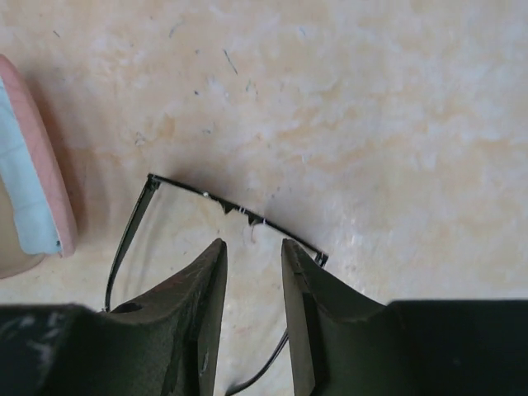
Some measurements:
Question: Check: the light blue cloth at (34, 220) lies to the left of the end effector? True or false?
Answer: True.

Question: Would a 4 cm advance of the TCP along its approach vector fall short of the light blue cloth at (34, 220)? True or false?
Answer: True.

